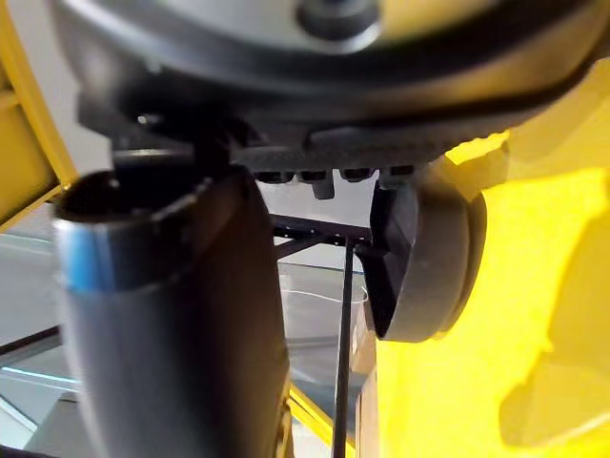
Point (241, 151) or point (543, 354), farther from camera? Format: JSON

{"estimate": "point (543, 354)"}

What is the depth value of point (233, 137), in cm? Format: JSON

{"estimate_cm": 6}

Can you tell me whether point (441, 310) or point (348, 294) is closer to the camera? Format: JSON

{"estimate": "point (441, 310)"}

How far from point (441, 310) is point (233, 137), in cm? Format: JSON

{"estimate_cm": 19}

